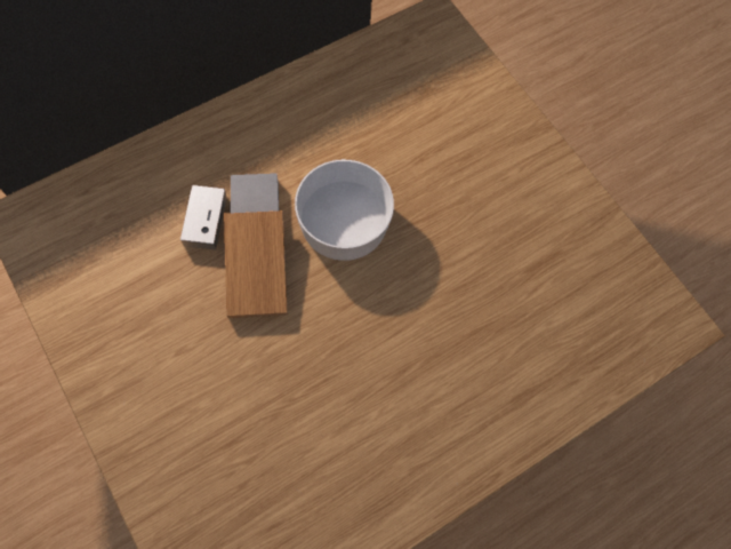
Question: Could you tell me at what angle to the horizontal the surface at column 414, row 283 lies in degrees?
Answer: 0

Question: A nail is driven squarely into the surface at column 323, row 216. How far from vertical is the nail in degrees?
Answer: 0

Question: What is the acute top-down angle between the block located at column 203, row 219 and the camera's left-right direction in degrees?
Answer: 84

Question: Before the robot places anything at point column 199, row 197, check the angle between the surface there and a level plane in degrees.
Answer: 0

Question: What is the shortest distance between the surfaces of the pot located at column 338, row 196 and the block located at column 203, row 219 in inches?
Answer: 4.6

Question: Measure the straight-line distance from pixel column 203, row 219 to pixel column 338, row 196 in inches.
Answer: 8.3

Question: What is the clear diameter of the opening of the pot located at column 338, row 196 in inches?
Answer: 5.6

